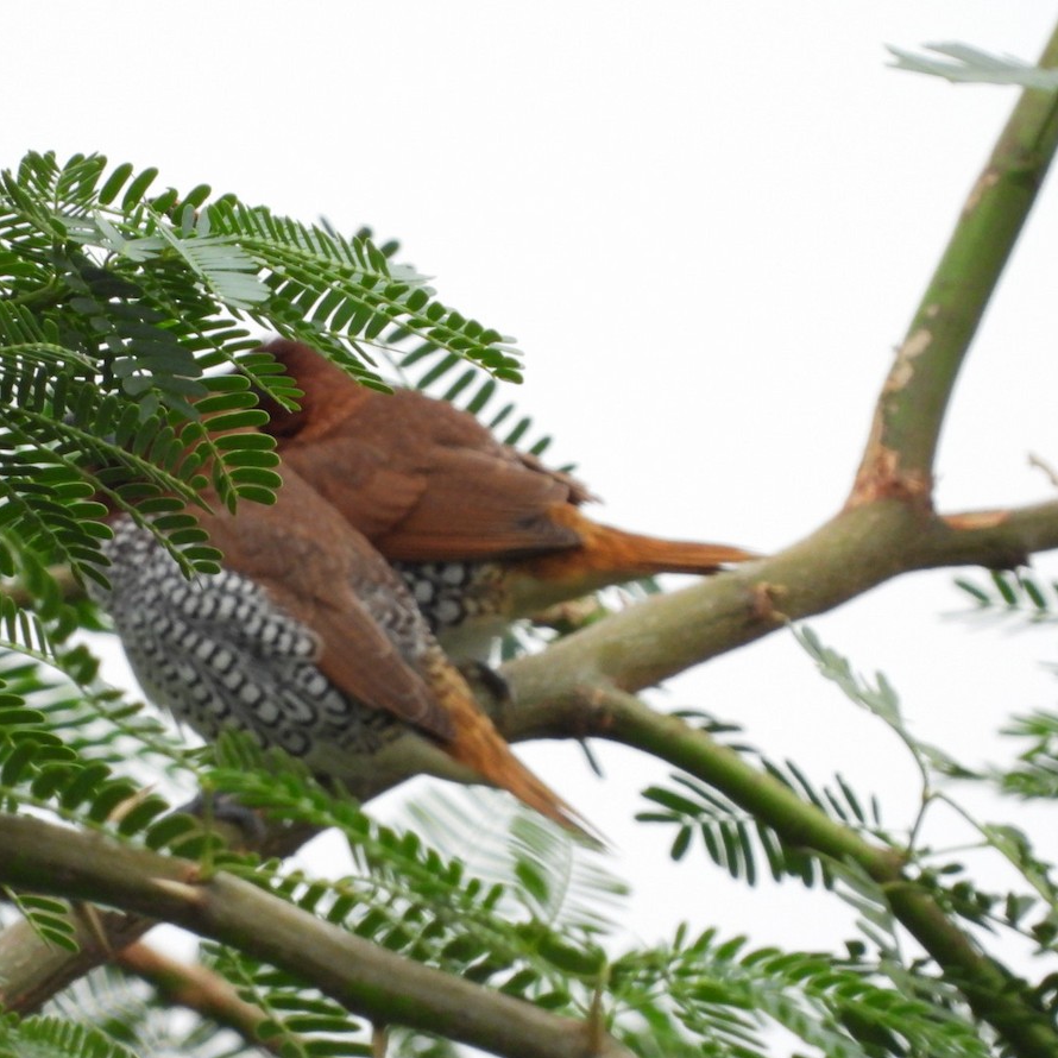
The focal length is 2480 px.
Distance of the brown bird at <308, 650> from the lens? I need it in m. Roughly is fine.
0.41 m
How much distance separates the camera from the bird perched on branch at <457, 502>? I need it in m. Roughly is fine.
0.44 m
What is the depth value of the spot at <340, 471>? I need it in m. Roughly is fine.
0.45 m
Of the spot at <163, 901> and the spot at <380, 713>, which has the smaller depth?
the spot at <163, 901>
Please tell me the depth of the spot at <232, 656> as seen from the camera. I need it in m. Roughly is fine.
0.41 m
Give me the direct distance from the bird perched on branch at <457, 502> to the brown bird at <308, 650>. I need it in m. Roughly is fine.
0.05 m
